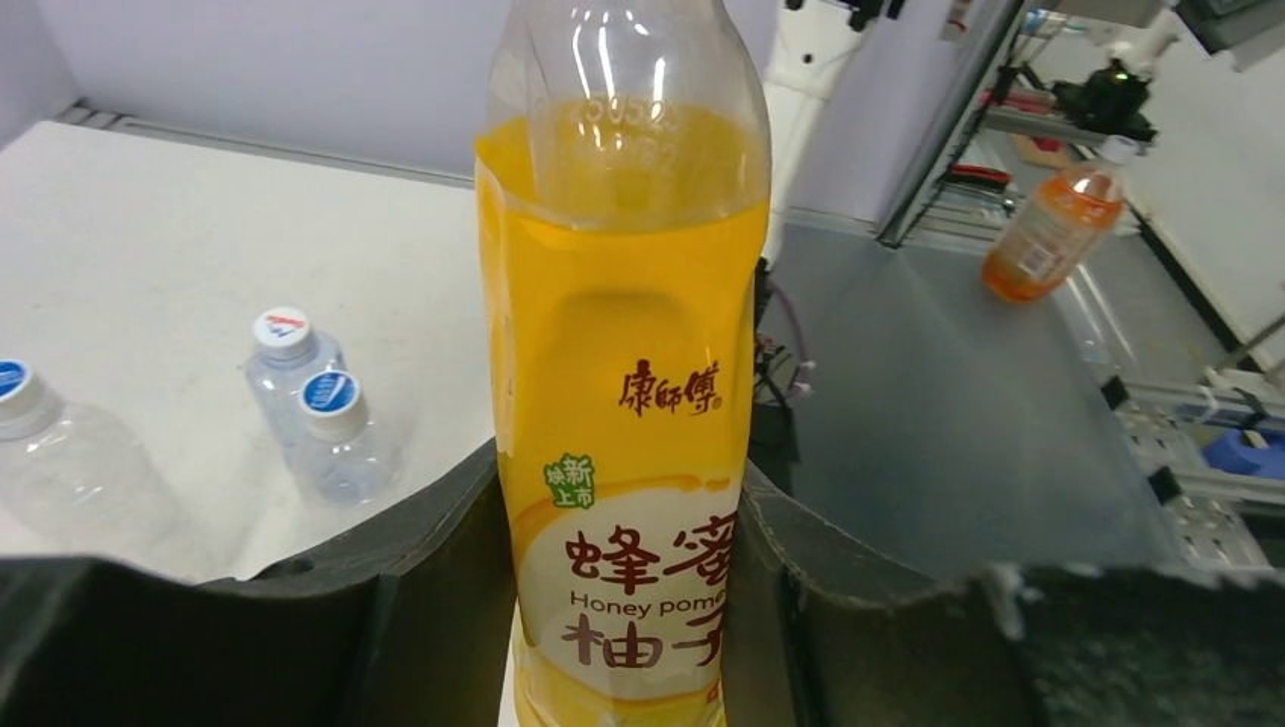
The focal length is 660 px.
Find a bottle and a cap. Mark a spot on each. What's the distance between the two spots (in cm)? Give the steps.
Bottle: at (1069, 215), depth ≈ 72.6 cm
Cap: at (337, 412), depth ≈ 32.2 cm
Difference in the image plane ≈ 65.9 cm
Depth difference = 72.6 - 32.2 = 40.4 cm
Distance = √(difference in the image plane² + depth difference²) = √(65.9² + 40.4²) = 77.3 cm
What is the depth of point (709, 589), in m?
0.106
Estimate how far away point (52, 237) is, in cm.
63.9
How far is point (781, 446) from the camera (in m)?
0.609
